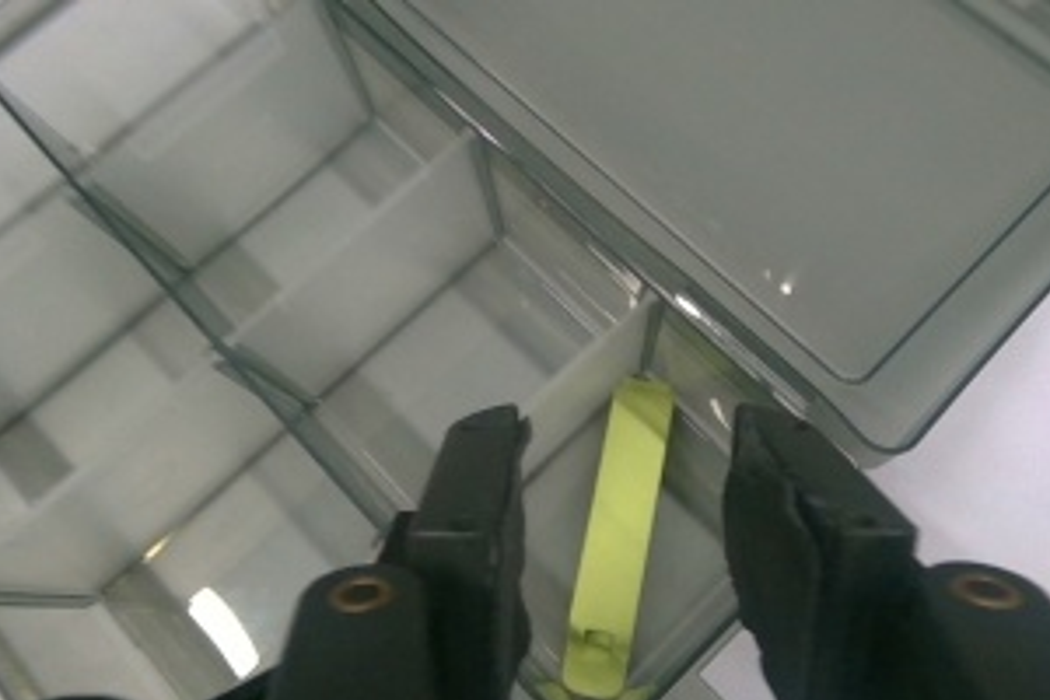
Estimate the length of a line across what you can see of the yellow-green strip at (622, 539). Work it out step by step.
Actual size ~ 1.2 cm
Edge pixels: (587, 533), (645, 543)
Size in the image = sqrt((645 - 587)**2 + (543 - 533)**2) = 59 px
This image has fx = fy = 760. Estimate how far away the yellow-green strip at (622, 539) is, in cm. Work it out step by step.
Distance = focal length * actual size / size in the image = 760 * 1.2 / 59 = 15.5 cm
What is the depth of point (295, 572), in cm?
16.9
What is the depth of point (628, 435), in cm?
16.0
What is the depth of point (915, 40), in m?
0.189
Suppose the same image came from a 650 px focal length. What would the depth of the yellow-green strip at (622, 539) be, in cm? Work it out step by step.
Distance = focal length * actual size / size in the image = 650 * 1.2 / 59 = 13.2 cm
